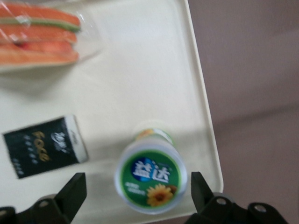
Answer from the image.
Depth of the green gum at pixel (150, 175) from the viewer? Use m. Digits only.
0.130
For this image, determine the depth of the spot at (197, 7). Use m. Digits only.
0.203
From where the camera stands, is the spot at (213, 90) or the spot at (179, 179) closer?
spot at (179, 179)
